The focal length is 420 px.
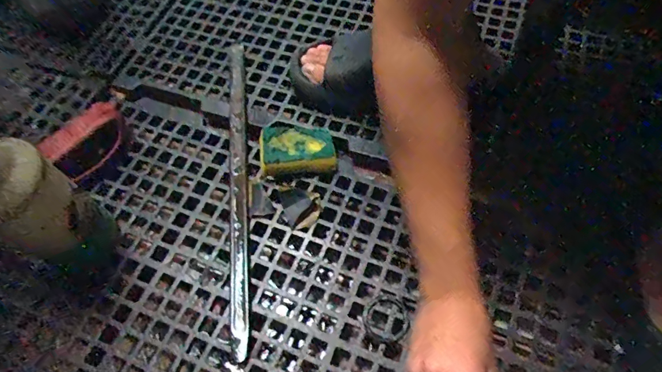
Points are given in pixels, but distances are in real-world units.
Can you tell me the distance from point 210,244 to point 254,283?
7.9 cm

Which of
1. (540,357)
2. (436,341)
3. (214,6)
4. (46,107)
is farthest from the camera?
(214,6)

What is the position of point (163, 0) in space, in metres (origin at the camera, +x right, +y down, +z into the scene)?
(-0.293, -0.324, 0.739)

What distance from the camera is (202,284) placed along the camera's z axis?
0.501 m

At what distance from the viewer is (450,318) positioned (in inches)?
14.76

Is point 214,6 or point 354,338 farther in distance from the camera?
point 214,6

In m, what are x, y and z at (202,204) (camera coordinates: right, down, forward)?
(-0.166, 0.024, 0.550)

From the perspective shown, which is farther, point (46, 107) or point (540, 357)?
point (46, 107)

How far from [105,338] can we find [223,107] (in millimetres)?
336

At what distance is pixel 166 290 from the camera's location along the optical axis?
49.6 centimetres

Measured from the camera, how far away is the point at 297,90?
638 mm

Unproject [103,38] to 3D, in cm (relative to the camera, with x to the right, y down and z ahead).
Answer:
(-40.1, -26.0, 74.6)

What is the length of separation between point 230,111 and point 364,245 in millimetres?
280

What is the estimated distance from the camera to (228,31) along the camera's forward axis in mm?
711

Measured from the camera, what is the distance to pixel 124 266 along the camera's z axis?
0.505m

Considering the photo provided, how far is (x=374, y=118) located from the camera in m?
0.597

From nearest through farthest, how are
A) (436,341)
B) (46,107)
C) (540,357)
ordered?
(436,341), (540,357), (46,107)

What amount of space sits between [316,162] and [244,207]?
10.9 centimetres

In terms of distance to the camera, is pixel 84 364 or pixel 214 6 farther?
pixel 214 6

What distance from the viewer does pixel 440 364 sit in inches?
13.59

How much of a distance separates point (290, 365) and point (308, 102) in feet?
1.180

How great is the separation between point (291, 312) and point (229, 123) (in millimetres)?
286

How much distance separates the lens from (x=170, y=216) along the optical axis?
1.784ft
